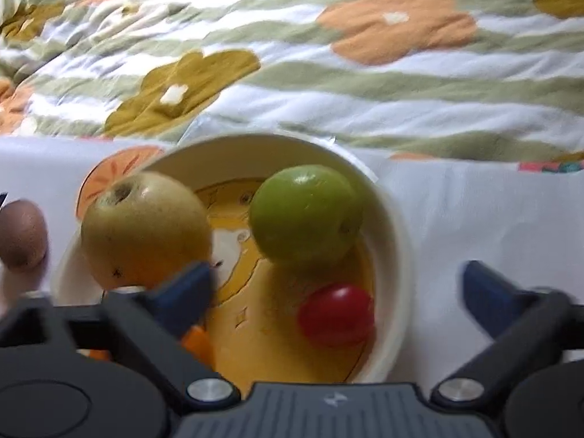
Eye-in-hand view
width of the small red tomato at (x=337, y=314) in scene:
0.035 m
est. distance the green apple at (x=305, y=214) to the large yellow apple at (x=145, y=228):
0.077 m
